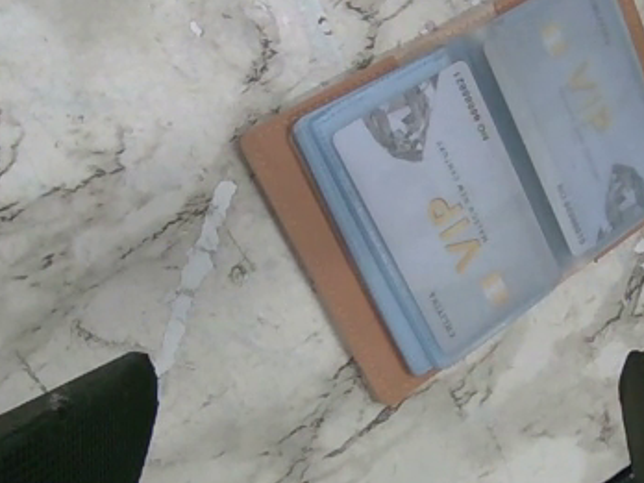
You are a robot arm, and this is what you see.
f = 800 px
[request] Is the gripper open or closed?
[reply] It is open.
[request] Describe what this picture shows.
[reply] An open brown card holder with clear plastic sleeves holding VIP cards lies on a marble-patterned surface, with dark gripper fingers at the lower edges of the view.
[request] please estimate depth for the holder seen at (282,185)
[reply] Looks like 25.4 centimeters.
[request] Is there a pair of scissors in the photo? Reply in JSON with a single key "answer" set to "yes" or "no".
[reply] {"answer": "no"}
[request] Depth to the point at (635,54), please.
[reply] Looks like 29.0 centimeters.
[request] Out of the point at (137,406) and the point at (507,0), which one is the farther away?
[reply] The farther one is the point at (507,0).
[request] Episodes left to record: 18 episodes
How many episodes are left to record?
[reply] There are 18 episodes left to record.
